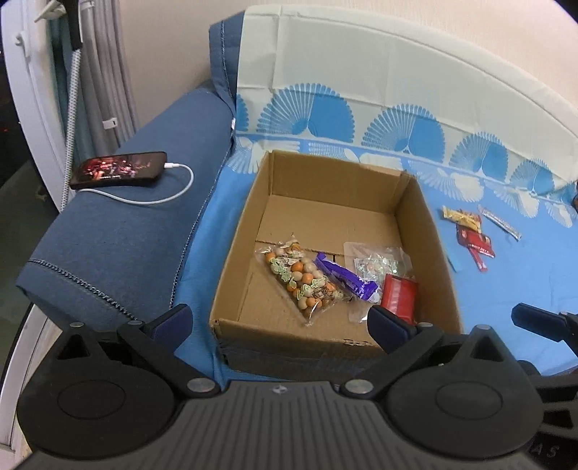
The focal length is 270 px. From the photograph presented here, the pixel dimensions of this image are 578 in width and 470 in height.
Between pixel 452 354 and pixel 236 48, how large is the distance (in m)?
0.741

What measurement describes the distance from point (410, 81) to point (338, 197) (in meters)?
0.429

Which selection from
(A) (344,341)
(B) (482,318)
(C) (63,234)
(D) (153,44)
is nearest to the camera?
(A) (344,341)

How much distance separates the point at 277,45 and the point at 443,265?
627 millimetres

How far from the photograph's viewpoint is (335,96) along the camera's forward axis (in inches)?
24.71

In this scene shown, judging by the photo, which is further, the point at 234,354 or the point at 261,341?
the point at 234,354

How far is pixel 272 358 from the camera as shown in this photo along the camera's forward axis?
10.96 inches

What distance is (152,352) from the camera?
0.232 ft

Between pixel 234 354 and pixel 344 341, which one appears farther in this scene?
pixel 234 354

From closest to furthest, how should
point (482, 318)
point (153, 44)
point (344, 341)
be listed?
point (344, 341)
point (482, 318)
point (153, 44)

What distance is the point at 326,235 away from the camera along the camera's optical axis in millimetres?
466

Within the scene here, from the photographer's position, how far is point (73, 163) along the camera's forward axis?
25.34 inches

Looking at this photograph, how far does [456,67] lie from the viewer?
52.2cm

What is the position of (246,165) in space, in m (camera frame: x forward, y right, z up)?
(0.649, -0.088, 0.189)

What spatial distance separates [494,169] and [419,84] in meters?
0.396

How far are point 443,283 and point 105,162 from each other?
52.5 centimetres

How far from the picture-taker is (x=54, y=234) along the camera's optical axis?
0.838ft

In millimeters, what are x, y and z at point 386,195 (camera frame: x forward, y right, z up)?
(487, 202, 89)

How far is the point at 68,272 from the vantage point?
22.8cm

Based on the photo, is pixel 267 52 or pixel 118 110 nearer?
pixel 267 52

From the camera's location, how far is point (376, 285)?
36.4 cm

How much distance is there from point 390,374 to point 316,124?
714 mm

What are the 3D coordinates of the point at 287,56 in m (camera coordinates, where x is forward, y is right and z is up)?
(0.570, 0.012, 0.474)
